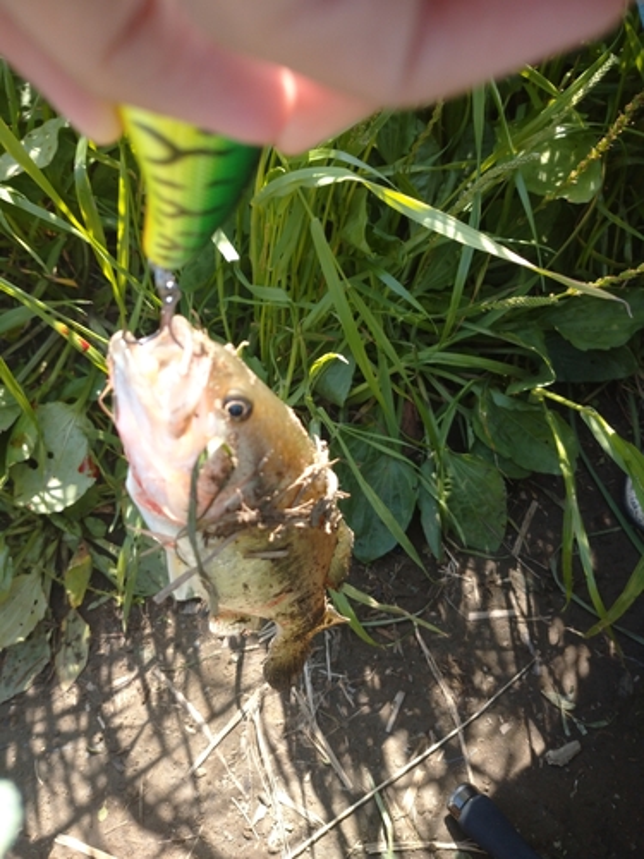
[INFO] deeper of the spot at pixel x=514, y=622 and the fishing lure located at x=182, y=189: The spot at pixel x=514, y=622
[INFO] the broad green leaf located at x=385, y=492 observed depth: 60.2 cm
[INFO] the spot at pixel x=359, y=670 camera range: 60.8 cm
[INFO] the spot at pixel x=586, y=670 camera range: 61.2 cm
